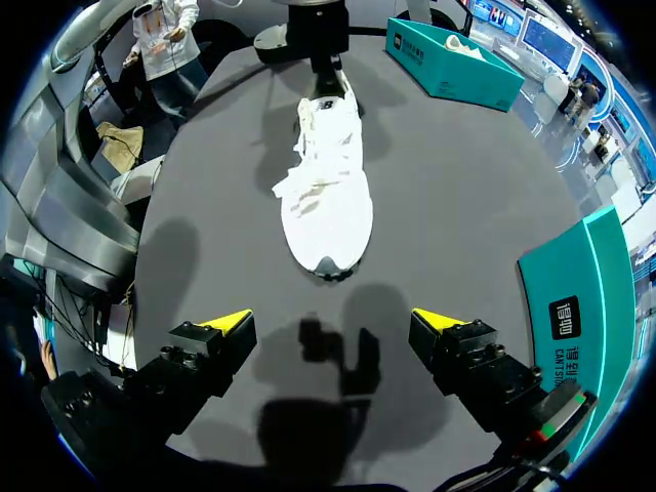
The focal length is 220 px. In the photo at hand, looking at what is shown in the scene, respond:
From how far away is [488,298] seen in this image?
226mm

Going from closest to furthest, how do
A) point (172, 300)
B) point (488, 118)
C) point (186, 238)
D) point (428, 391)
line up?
point (428, 391), point (172, 300), point (186, 238), point (488, 118)

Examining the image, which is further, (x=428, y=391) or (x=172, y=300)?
(x=172, y=300)

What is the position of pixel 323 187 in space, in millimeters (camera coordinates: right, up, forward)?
(-10, 52, 226)

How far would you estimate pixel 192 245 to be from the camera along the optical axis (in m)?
0.27

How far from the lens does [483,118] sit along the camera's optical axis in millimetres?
384

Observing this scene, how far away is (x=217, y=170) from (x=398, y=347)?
0.37 metres

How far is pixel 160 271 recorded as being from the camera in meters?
0.25

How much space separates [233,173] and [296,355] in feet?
0.92

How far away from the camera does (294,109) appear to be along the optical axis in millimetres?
378

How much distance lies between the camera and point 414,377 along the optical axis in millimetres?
196

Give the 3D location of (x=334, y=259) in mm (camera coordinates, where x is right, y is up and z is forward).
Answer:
(2, -24, 217)

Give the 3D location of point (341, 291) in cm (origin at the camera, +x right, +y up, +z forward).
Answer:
(1.1, -6.3, 24.1)

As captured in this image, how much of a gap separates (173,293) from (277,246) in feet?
0.56

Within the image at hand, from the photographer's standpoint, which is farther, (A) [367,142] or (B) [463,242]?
(A) [367,142]

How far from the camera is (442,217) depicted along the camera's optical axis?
0.28 m

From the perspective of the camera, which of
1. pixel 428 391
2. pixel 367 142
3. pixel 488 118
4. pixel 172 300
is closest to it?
pixel 428 391

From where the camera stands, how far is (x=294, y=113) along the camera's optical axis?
373 mm

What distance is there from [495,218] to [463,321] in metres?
0.17

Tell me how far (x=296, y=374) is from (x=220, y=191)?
10.96 inches

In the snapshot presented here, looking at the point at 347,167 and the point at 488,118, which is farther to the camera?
the point at 488,118

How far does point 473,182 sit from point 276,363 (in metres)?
0.39

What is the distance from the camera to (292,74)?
0.46 m
